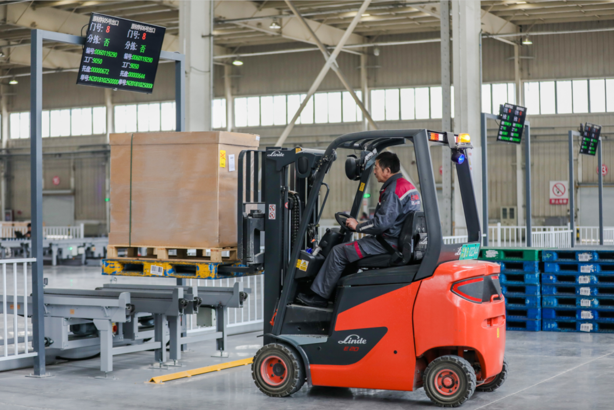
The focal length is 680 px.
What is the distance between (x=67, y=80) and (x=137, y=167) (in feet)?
104

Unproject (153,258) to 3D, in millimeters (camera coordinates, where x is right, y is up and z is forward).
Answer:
(-1418, -492, 6332)

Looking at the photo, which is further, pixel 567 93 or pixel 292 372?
pixel 567 93

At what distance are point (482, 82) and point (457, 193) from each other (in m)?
16.4

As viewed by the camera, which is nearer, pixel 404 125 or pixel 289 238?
pixel 289 238

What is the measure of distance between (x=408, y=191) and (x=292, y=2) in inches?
826

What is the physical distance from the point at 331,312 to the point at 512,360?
2741 mm

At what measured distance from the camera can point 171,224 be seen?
625 cm

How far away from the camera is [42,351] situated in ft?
21.3

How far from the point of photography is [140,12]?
25.5 m

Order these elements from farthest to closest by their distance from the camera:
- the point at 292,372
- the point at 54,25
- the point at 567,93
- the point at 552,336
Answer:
the point at 567,93 → the point at 54,25 → the point at 552,336 → the point at 292,372

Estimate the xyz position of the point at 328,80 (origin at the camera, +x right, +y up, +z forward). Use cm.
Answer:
(98, 565, 3114)

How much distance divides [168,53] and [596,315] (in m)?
6.57

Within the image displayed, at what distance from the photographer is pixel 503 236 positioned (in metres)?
30.7

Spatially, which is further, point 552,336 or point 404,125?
point 404,125

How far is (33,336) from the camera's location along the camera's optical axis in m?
6.51

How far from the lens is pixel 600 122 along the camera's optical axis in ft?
91.9

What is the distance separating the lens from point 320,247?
18.8ft

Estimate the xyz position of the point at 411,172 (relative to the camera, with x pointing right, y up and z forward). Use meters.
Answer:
(4.69, 1.47, 30.72)

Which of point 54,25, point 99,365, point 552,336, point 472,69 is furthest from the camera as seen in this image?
point 54,25

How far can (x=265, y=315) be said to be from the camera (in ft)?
19.5

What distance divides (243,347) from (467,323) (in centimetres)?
367

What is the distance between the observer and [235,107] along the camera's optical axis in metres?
32.9
